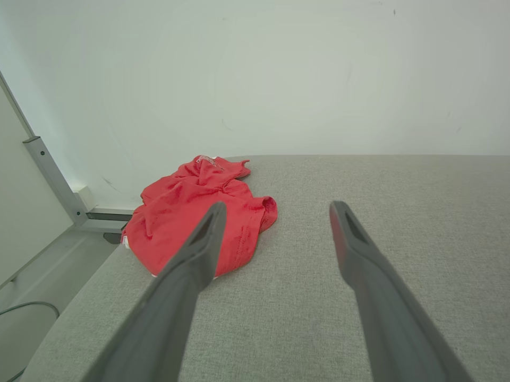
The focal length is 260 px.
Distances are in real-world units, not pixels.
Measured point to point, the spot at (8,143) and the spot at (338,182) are 857 mm apart.
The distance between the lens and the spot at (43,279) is 816 mm.
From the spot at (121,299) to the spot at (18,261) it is 680 mm.
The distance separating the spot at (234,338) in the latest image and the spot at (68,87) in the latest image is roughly 884 mm.
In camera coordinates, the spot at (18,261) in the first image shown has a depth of 727 mm.
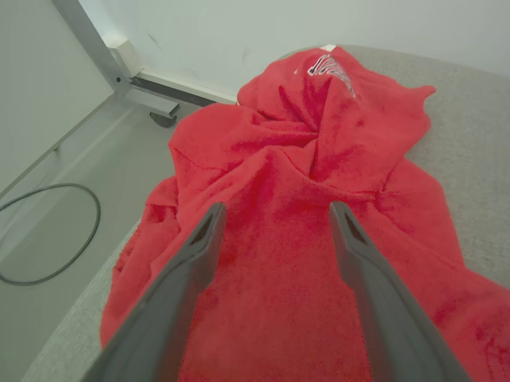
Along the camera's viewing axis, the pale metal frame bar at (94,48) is 617 mm out.
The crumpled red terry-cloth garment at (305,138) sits 148 mm from the camera.
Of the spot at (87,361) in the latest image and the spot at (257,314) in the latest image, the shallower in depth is the spot at (257,314) in the latest image.
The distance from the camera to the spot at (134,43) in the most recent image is 698 mm.
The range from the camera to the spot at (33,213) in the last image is 653 mm.
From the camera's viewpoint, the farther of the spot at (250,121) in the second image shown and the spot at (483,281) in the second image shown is the spot at (250,121) in the second image shown.
